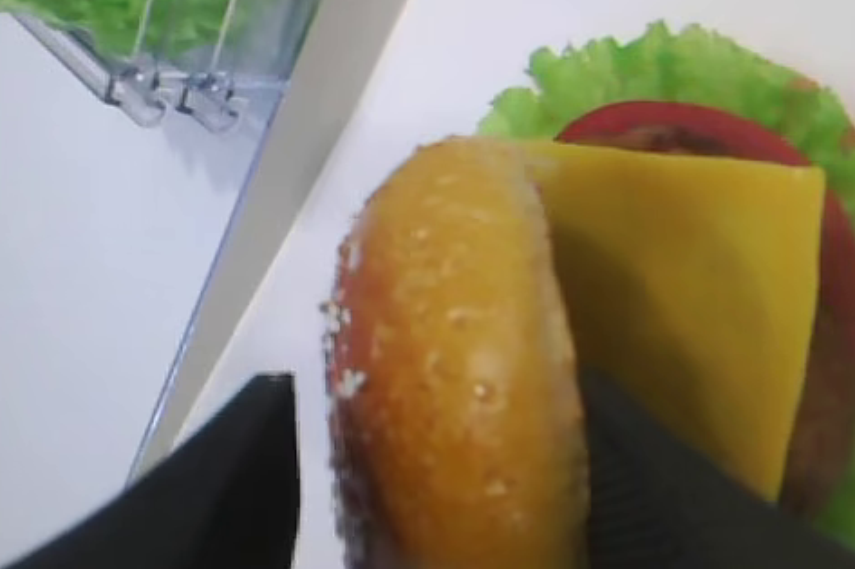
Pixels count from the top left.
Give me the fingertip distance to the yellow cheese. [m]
0.059 m.
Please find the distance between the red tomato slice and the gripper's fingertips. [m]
0.089 m.
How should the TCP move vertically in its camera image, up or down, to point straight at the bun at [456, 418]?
Up.
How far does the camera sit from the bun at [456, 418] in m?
0.100 m.
